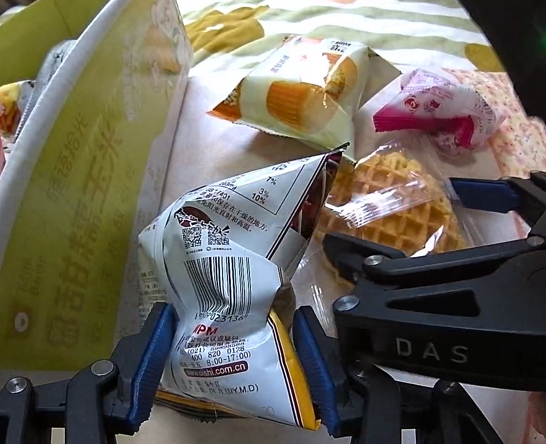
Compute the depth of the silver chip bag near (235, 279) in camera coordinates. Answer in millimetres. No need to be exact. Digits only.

99

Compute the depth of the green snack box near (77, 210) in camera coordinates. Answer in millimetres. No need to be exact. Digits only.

102

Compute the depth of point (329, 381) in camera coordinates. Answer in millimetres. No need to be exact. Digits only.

69

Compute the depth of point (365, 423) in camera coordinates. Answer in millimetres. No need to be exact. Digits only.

55

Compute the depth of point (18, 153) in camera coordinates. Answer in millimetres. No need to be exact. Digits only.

69

